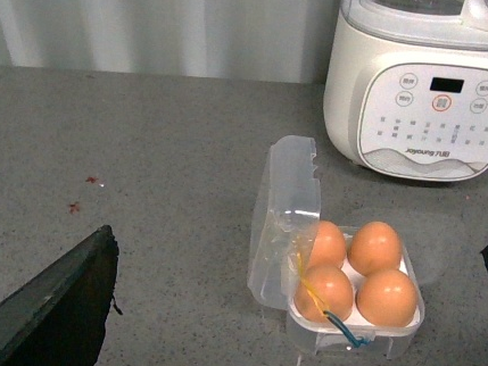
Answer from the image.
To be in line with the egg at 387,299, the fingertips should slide 7.9 cm to the right.
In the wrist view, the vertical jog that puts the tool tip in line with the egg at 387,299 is 17.8 cm down.
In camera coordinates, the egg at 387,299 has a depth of 31.3 cm.
